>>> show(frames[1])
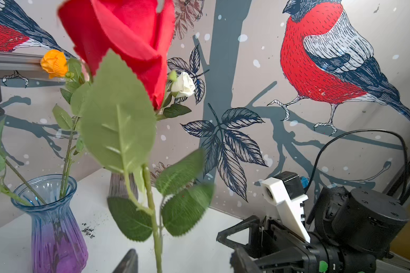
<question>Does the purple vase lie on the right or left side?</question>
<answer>Left</answer>
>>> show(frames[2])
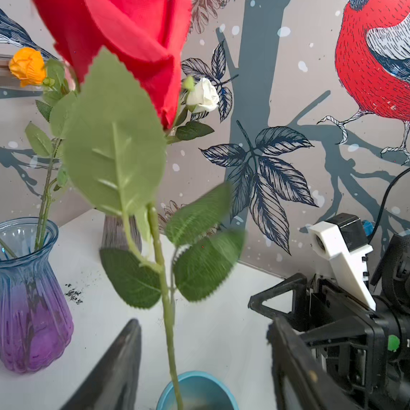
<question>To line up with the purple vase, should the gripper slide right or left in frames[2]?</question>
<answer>Left</answer>
